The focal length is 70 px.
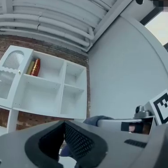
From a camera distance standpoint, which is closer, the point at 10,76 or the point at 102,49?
the point at 10,76

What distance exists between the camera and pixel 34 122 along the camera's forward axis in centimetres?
59.0

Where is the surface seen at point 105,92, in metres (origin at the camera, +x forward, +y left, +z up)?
(1.014, -0.316, -0.115)

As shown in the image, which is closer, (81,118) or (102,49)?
(81,118)

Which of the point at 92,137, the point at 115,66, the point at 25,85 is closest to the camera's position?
the point at 92,137

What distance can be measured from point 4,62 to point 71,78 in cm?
87.5

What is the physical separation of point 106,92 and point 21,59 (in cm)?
113.3

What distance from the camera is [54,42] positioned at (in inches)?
46.71

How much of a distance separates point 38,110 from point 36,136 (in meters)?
0.780

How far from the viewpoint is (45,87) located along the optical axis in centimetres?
73.3

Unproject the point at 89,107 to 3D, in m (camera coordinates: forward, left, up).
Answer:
(1.125, -0.092, -0.388)

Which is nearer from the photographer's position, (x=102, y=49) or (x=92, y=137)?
(x=92, y=137)

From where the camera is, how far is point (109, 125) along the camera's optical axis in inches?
5.67

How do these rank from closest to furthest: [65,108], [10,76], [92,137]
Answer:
[92,137] → [10,76] → [65,108]

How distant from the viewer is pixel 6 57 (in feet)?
1.217

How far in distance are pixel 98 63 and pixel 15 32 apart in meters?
1.741

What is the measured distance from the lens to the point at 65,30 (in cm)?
108.2

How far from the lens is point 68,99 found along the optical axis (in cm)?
88.9

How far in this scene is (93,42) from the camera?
1340mm

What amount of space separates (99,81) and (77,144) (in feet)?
3.681

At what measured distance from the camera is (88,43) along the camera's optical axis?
1243mm

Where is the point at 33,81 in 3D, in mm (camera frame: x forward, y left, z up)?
(578, 523, 35)

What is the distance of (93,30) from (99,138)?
1.742m
